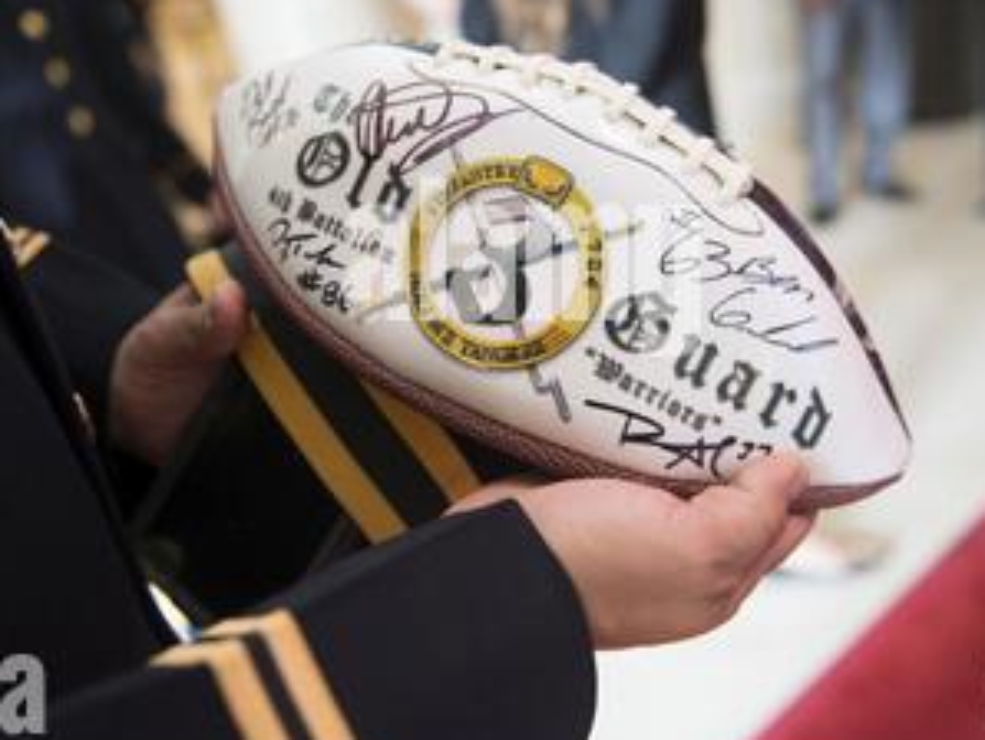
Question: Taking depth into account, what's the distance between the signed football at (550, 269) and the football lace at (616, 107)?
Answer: 6.7 cm.

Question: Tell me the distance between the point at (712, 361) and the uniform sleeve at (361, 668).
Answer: 16.6 cm.

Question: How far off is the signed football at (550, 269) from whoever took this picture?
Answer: 53.7 cm.

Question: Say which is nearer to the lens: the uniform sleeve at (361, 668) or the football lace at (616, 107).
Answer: The uniform sleeve.

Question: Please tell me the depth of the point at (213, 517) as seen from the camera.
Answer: 62.9 cm.

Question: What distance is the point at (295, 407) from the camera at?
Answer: 60.7 cm.

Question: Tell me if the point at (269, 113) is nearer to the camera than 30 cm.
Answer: No.

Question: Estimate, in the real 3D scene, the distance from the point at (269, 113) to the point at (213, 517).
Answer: 17.0 cm.

